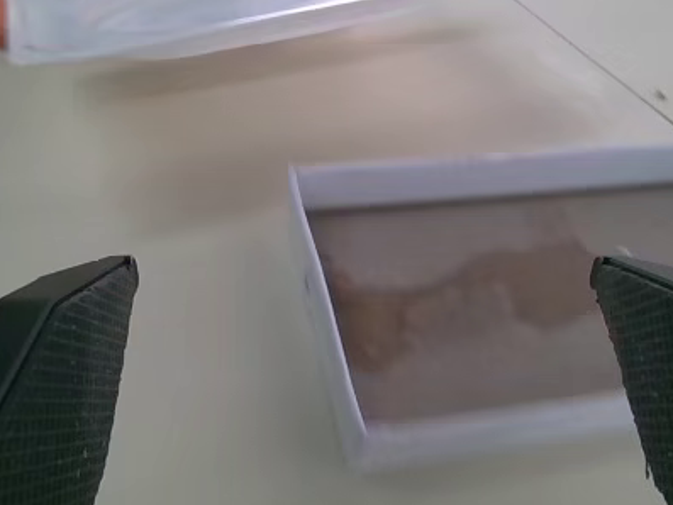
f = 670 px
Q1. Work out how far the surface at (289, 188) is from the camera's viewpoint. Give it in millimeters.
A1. 216 millimeters.

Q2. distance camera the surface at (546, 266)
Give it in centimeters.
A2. 22.3 centimeters.

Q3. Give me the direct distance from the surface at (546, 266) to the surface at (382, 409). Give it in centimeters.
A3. 8.1 centimeters.

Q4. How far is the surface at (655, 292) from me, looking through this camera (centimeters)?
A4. 8.6 centimeters.

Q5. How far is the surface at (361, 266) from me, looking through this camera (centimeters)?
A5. 21.3 centimeters.

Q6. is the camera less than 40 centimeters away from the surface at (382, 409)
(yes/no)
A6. Yes.

